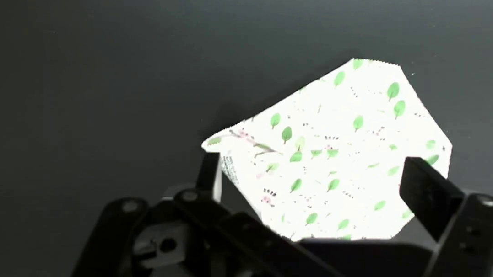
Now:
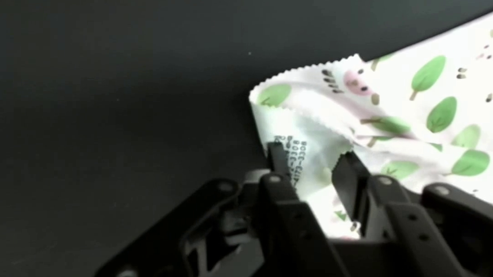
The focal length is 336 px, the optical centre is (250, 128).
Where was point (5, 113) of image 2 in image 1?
[98, 161]
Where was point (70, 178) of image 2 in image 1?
[130, 186]
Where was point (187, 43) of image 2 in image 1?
[174, 121]
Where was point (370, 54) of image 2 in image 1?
[250, 115]
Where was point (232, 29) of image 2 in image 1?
[192, 113]
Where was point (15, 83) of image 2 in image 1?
[102, 148]
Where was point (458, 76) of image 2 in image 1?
[288, 117]
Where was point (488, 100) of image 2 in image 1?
[303, 125]
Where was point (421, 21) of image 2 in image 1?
[267, 99]
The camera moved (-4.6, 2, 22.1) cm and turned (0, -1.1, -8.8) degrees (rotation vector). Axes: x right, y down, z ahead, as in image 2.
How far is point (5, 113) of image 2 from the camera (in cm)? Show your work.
In image 1: (98, 161)
Lens distortion: small
Without the rotation = (98, 161) rotated by (0, 1.1, 8.8) degrees = (102, 138)
Disparity in x = 102 - 5 = 97 px
Pixels from centre = 102 - 250 = -148 px
Depth = (focal length * move right - pixels from centre * move ahead) / disparity = (336 * (-4.6) - (-148) * 22.1) / 97 = (-1545.6 - (-3270.8)) / 97 = 1725.2 / 97 = 17.8 cm
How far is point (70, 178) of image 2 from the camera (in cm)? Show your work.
In image 1: (130, 186)
Lens distortion: small
Without the rotation = (130, 186) rotated by (0, 1.1, 8.8) degrees = (130, 167)
Disparity in x = 130 - 70 = 60 px
Pixels from centre = 130 - 250 = -120 px
Depth = (focal length * move right - pixels from centre * move ahead) / disparity = (336 * (-4.6) - (-120) * 22.1) / 60 = (-1545.6 - (-2652)) / 60 = 1106.4 / 60 = 18.4 cm
